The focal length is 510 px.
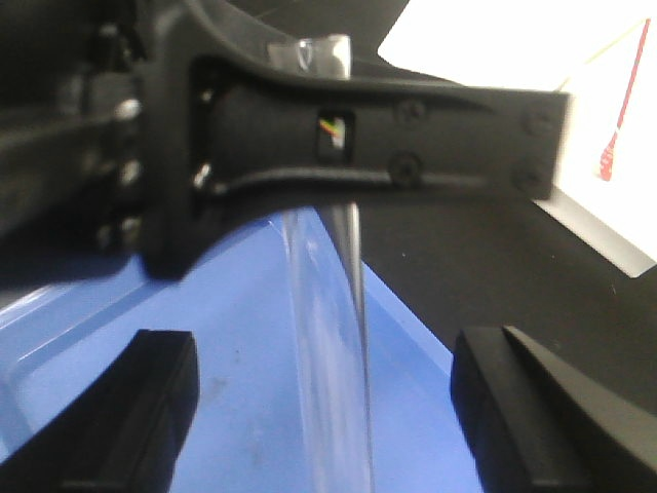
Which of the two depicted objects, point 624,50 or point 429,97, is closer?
point 429,97

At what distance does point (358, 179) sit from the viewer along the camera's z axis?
0.09m

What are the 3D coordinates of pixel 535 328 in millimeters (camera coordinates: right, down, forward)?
(162, 76, 407)

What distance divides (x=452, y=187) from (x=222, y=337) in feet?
1.02

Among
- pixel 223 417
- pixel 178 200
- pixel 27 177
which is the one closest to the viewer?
pixel 27 177

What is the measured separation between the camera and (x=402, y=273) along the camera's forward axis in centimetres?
41.8

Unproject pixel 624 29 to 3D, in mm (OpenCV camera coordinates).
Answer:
(264, -183, 463)

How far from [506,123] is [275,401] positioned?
12.02 inches

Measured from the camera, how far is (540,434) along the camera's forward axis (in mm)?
83

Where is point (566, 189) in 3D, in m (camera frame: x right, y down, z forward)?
(0.193, -0.035, 0.420)

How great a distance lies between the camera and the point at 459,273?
425 millimetres

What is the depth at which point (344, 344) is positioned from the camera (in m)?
0.17

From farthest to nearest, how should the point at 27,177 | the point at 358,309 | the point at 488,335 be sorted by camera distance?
the point at 358,309 → the point at 488,335 → the point at 27,177

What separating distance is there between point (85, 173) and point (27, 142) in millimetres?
15

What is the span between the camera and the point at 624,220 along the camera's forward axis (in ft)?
1.30

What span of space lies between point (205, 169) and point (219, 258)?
1.089ft

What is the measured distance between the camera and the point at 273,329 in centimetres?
38.0

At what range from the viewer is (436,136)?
0.285ft

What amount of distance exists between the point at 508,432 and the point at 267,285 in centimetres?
32.5

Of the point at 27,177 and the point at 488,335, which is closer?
the point at 27,177

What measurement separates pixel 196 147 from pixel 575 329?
0.40m

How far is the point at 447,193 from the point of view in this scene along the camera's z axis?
91 mm

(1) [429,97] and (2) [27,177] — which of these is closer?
(2) [27,177]
